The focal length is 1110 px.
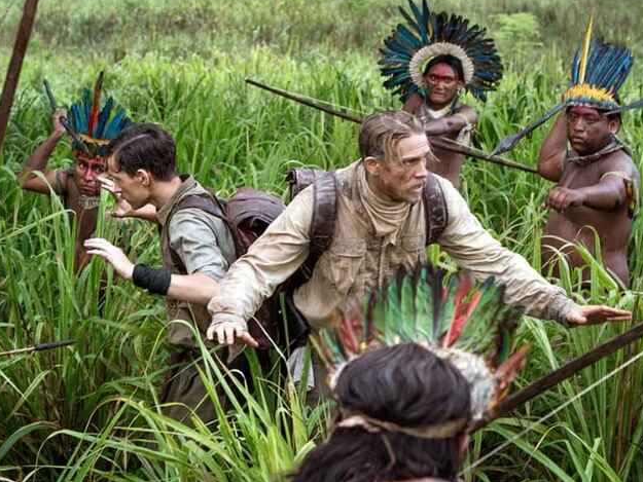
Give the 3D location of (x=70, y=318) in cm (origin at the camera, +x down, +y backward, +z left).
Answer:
(26, -372, 83)

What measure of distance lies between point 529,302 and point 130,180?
129 cm

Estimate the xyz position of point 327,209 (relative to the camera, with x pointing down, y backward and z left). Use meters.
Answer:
(-0.09, -3.31, -0.02)

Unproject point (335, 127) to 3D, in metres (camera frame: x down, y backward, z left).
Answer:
(-0.65, -6.44, -0.08)

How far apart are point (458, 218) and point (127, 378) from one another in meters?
1.16

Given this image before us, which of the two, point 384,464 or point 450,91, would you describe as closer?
point 384,464

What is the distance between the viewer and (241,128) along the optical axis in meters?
6.66

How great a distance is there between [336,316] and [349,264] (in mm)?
1054

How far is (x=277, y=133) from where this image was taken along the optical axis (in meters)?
6.63

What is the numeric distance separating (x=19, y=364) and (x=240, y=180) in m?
2.21

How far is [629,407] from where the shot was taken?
324 centimetres

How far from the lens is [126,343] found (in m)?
3.81

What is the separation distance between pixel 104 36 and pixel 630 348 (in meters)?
11.6

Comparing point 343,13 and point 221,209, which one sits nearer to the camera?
point 221,209

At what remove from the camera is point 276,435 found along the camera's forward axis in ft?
9.19

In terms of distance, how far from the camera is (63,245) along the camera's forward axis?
4359 mm

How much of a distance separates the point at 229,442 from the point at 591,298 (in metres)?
1.34

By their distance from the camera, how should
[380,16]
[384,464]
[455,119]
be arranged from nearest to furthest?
[384,464] → [455,119] → [380,16]

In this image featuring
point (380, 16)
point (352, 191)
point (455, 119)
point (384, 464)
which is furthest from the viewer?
point (380, 16)

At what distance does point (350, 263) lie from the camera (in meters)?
3.37

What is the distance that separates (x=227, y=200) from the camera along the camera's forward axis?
376cm

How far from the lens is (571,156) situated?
4.70 meters

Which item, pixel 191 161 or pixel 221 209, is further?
pixel 191 161
